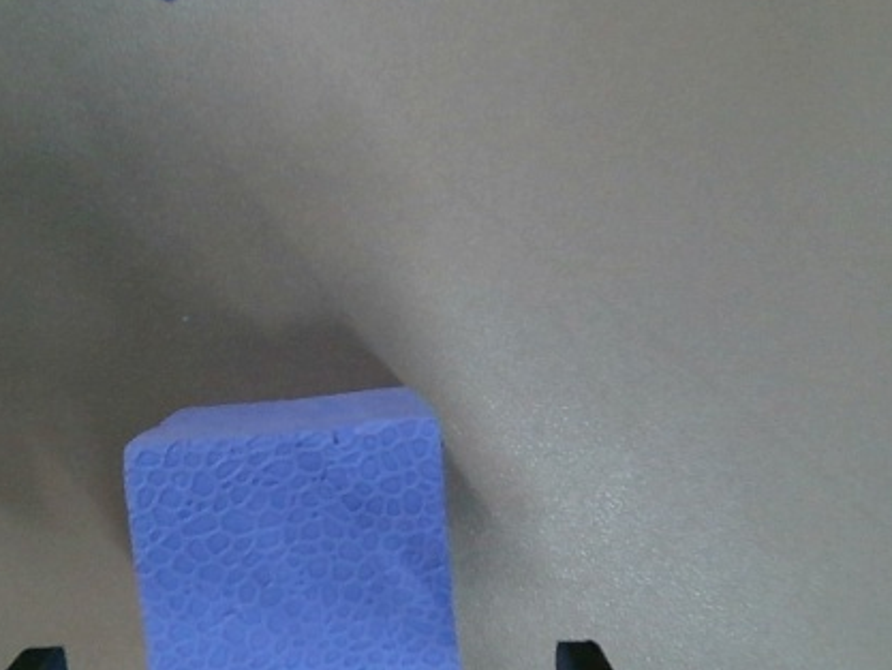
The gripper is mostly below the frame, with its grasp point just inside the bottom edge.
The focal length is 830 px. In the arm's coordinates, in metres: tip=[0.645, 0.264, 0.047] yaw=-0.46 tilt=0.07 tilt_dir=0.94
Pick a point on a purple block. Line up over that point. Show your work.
Purple block: pixel (296, 568)
Where the gripper would land: (314, 653)
Gap right in the image ≈ -0.003 m
Gap up in the image ≈ 0.020 m
Image right, in the arm's axes = (cos(yaw), sin(yaw)) = (cos(-0.46), sin(-0.46)) = (0.896, -0.444)
Image up, in the arm's axes = (-sin(yaw), cos(yaw)) = (0.444, 0.896)
Move = gap right * image right + gap up * image up = -0.003 * (0.896, -0.444) + 0.020 * (0.444, 0.896) = (0.006, 0.019) m
Target = tip + move = (0.645, 0.264) + (0.006, 0.019) = (0.651, 0.283) m
Length of the move = sqrt(0.006^2 + 0.019^2) = 0.01992 m
Already lined up (within 0.02 m)? 0.01992 < 0.02, so yes
